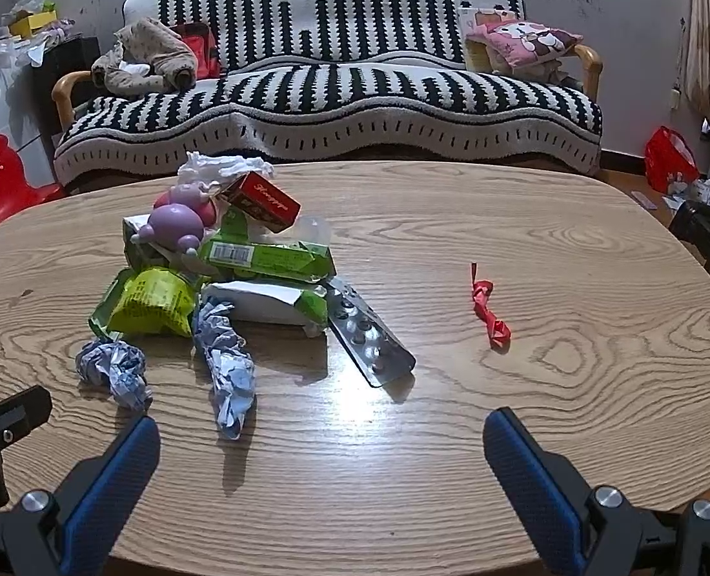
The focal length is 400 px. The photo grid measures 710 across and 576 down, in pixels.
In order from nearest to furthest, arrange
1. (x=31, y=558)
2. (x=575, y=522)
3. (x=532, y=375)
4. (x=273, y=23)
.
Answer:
1. (x=31, y=558)
2. (x=575, y=522)
3. (x=532, y=375)
4. (x=273, y=23)

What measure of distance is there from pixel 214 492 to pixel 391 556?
11.3 centimetres

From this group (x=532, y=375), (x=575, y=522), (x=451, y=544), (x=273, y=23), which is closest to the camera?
(x=575, y=522)

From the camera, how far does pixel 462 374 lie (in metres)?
0.280

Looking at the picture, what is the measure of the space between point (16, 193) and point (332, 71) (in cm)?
113.9

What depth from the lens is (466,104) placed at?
0.921 meters

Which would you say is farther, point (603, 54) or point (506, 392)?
point (603, 54)

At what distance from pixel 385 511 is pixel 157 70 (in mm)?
1365

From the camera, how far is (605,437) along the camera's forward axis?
0.753 feet

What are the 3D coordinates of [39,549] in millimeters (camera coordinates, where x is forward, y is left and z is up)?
(43, 57, -48)

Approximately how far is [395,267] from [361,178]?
20.8 centimetres

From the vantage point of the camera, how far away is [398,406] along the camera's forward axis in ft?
0.853

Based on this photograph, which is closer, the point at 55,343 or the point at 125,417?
the point at 125,417

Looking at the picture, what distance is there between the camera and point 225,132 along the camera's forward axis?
3.066 feet

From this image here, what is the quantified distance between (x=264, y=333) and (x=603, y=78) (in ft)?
6.885

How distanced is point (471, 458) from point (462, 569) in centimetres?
7.4

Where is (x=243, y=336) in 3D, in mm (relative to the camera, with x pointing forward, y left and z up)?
(313, 91, -39)

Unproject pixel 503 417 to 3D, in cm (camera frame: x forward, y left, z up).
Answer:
(10.4, -4.4, -3.7)

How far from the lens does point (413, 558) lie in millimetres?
179

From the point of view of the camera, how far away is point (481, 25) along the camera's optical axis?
45.24 inches

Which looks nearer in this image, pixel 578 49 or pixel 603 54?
pixel 578 49

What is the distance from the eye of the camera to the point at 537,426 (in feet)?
0.795

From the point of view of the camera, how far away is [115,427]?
9.36 inches
